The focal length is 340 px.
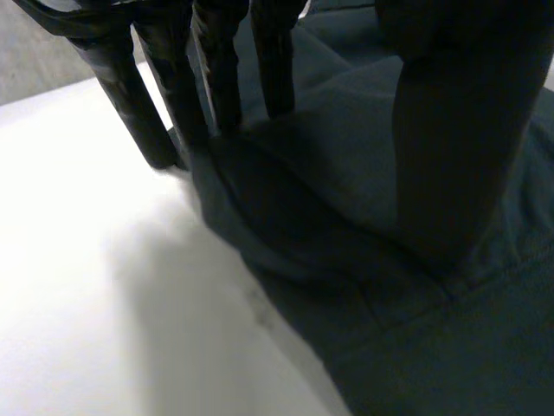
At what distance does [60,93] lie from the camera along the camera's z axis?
1.908ft

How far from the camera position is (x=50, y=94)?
589mm

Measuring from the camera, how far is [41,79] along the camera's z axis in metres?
0.602

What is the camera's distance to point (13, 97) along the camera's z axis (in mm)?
585

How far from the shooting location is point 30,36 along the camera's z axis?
57.0cm

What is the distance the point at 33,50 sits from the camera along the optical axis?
0.580 meters
